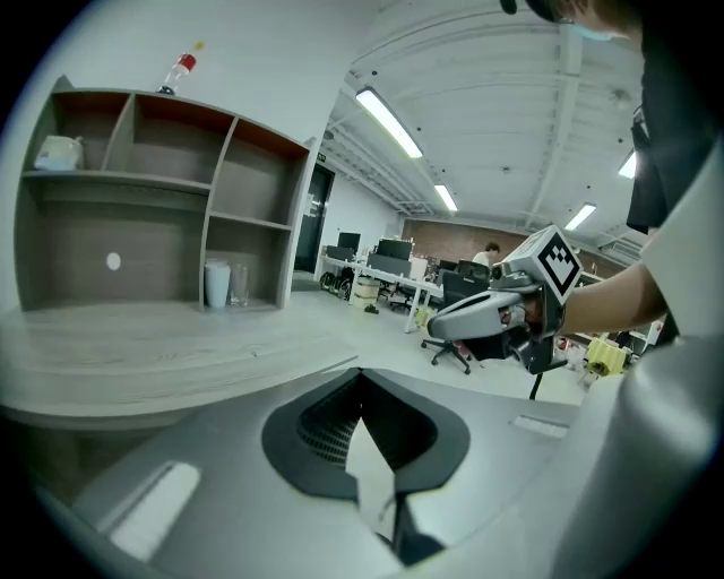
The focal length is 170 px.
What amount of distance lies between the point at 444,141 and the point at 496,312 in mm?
3007

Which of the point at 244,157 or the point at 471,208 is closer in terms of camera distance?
the point at 244,157

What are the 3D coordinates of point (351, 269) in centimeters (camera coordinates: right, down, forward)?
(-22.1, -35.1, 373.6)

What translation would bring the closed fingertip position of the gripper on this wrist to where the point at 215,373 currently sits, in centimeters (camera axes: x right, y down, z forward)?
(-25.6, 9.7, 10.8)

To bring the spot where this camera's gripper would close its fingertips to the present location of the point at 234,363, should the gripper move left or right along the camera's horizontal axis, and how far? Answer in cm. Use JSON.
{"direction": "left", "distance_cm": 24.4}

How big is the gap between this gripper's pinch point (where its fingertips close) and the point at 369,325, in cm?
239.8

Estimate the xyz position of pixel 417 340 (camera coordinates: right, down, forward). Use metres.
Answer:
(0.781, 0.765, 2.215)

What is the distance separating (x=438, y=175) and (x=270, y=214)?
3613 mm

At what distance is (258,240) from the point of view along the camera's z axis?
0.553 meters

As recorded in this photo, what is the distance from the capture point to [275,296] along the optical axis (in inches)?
23.44

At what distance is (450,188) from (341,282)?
127.27 inches

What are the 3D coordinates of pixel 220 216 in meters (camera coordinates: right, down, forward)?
(-0.369, -0.181, 0.351)

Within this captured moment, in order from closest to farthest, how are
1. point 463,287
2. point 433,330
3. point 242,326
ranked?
point 433,330, point 242,326, point 463,287

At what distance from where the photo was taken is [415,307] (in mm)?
2346

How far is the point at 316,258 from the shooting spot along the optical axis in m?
3.818

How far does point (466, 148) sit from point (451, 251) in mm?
2846

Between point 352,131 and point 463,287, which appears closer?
point 463,287

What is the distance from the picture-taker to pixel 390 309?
11.466 feet

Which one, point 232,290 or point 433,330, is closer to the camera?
point 433,330

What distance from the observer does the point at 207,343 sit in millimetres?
278

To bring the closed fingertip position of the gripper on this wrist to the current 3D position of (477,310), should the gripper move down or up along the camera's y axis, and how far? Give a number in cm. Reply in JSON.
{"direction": "up", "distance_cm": 2.8}

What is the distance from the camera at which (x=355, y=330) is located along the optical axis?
7.115 ft

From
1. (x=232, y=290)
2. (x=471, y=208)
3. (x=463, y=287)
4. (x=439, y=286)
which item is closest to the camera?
(x=232, y=290)

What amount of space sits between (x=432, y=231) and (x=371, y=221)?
1.823m

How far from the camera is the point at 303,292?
10.858 ft

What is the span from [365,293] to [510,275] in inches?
115.43

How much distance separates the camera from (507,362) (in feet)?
6.267
